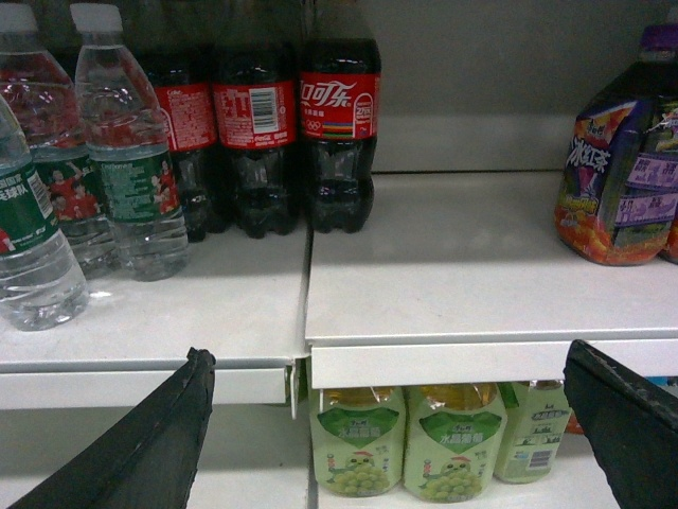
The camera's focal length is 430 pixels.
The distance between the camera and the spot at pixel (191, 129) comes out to 395 mm.
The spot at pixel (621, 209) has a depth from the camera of 359 mm.
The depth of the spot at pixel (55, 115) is 324 mm.
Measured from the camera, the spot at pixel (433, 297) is 349 mm away.
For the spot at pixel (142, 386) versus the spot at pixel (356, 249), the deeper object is the spot at pixel (356, 249).
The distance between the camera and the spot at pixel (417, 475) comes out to 436 mm.
